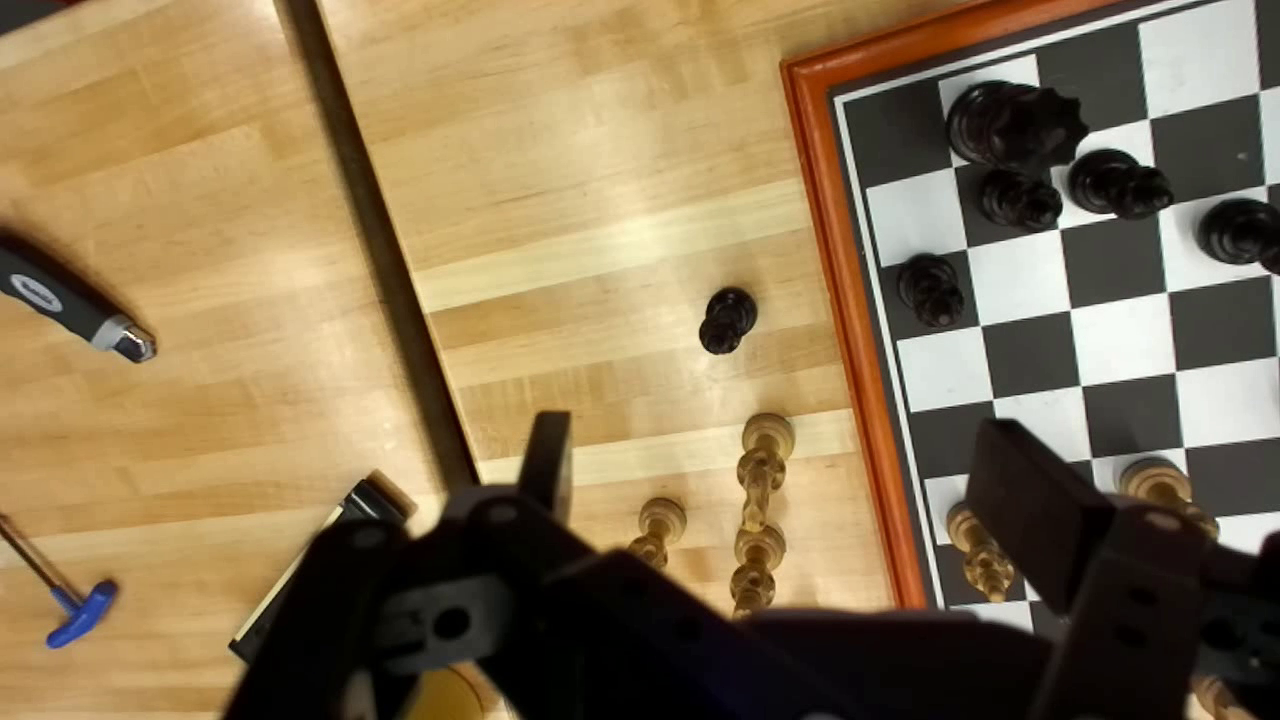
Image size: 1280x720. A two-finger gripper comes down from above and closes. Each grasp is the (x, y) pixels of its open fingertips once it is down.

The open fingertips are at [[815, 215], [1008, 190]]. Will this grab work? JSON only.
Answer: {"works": false, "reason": "finger_hits_object"}

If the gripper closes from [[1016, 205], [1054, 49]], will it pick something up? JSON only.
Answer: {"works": true}

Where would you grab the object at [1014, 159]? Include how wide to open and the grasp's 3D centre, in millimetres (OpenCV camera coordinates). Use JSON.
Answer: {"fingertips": [[1011, 197], [1028, 58]], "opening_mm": 48, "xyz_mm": [136, -83, 265]}

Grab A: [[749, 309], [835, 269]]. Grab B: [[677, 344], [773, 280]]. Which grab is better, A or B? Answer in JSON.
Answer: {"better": "B", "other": "finger_hits_object"}

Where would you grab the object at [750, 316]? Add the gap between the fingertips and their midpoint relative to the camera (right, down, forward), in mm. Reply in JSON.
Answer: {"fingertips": [[694, 298], [764, 337]], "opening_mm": 43, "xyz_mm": [47, -23, 392]}

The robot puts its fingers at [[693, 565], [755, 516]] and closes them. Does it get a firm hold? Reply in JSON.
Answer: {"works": false, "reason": "misses"}

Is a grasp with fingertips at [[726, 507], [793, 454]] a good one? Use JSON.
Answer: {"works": true}

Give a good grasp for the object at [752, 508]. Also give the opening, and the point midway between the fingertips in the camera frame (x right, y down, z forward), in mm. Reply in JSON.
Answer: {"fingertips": [[725, 468], [794, 486]], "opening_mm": 36, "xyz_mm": [62, 60, 380]}

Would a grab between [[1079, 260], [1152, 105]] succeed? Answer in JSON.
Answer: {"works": true}

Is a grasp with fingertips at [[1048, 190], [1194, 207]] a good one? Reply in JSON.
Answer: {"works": false, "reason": "blocked"}

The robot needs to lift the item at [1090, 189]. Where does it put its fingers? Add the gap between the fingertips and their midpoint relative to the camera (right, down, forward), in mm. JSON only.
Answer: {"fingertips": [[1094, 235], [1143, 136]], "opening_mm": 42, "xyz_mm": [200, -73, 307]}

